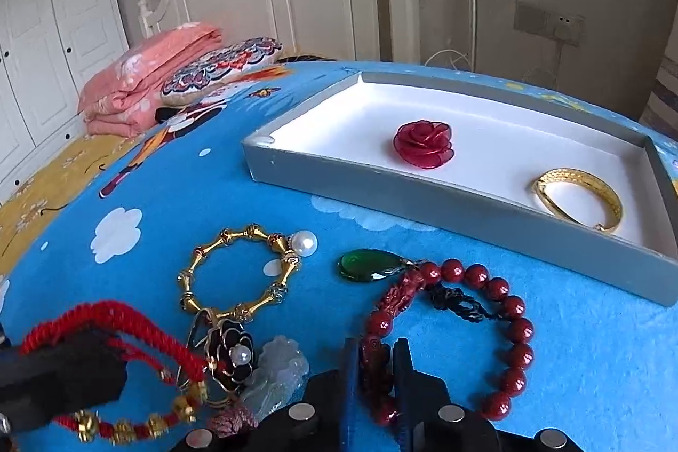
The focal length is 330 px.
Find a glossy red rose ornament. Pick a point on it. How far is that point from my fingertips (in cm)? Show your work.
Where the fingertips would meet: at (377, 360), depth: about 12.9 cm
Glossy red rose ornament: at (423, 144), depth: about 21.0 cm
Forward = object depth - fingertip depth = 21.0 - 12.9 = 8.1 cm
Right of the fingertips: about 3.2 cm
Down from the fingertips: about -12.1 cm
Total distance = sqrt(forward^2 + right^2 + down^2) = sqrt(8.1^2 + 3.2^2 + (-12.1)^2) = 14.9 cm
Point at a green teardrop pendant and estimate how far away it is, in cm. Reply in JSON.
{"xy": [367, 267], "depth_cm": 16.3}
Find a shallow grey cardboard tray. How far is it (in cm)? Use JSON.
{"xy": [426, 200], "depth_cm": 16.9}
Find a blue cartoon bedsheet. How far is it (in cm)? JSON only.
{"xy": [613, 371], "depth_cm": 11.8}
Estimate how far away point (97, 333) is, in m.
0.06
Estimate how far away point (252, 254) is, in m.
0.18
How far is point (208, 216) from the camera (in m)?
0.21
